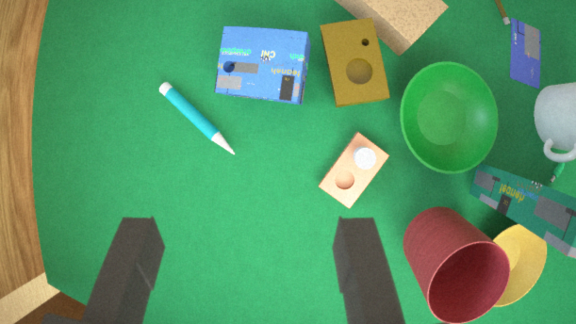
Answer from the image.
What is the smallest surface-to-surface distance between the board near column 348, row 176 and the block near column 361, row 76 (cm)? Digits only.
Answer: 3.1
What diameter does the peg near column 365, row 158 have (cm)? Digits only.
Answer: 2.3
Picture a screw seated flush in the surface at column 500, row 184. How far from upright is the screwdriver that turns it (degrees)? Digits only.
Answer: 90
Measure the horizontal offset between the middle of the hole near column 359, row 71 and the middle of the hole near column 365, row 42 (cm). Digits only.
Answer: 3.1
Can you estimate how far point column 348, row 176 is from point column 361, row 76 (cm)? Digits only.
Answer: 11.7
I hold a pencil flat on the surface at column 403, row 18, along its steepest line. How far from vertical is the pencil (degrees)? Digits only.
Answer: 90
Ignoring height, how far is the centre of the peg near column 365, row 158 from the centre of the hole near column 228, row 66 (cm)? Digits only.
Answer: 16.9
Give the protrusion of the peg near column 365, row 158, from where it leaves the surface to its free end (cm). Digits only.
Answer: 2.3
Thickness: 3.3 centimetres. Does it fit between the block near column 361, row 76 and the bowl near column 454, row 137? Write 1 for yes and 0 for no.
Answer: 0
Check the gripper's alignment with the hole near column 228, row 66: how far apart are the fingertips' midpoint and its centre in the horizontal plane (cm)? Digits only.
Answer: 12.2
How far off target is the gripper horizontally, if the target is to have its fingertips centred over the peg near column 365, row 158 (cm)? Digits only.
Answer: 7.0
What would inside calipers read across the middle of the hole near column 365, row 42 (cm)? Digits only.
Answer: 0.8
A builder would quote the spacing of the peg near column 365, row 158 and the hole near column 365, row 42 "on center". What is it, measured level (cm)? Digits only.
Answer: 11.9
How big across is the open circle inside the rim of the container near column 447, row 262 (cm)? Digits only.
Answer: 9.0
